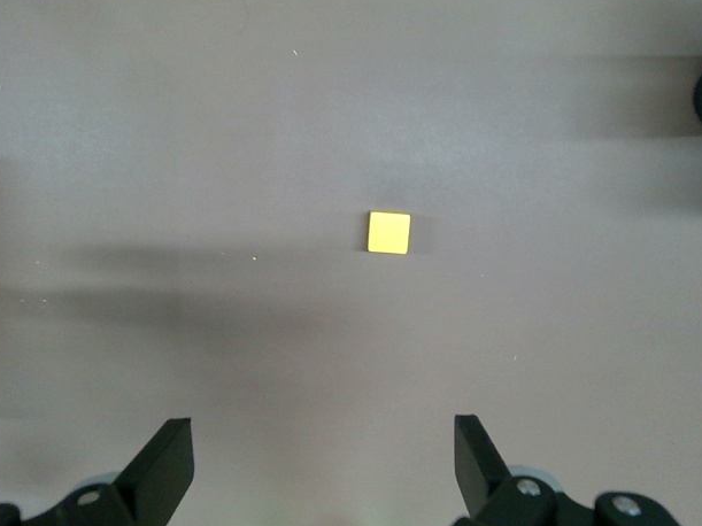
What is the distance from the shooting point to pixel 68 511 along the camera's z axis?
0.327 feet

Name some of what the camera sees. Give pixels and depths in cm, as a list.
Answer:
- block [387, 232]: 55.9 cm

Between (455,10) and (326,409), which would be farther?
(326,409)

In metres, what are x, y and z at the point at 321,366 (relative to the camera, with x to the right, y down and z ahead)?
(-0.043, 0.150, 0.641)

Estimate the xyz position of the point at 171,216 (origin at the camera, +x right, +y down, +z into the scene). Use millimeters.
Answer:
(-246, -64, 611)

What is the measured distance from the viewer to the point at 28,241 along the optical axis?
2.043 feet

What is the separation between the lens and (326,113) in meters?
0.582

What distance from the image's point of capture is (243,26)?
0.566 meters

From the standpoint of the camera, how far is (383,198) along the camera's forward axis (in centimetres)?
59.8

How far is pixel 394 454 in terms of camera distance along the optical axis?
26.02 inches

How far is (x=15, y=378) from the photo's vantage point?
660mm

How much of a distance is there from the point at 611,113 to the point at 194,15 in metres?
0.552

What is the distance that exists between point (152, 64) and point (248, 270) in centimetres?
29.7

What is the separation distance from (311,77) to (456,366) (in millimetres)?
442

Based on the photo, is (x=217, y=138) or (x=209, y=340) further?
(x=209, y=340)

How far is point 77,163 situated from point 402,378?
540 mm

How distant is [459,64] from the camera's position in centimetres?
56.6

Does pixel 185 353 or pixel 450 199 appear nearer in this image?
pixel 450 199
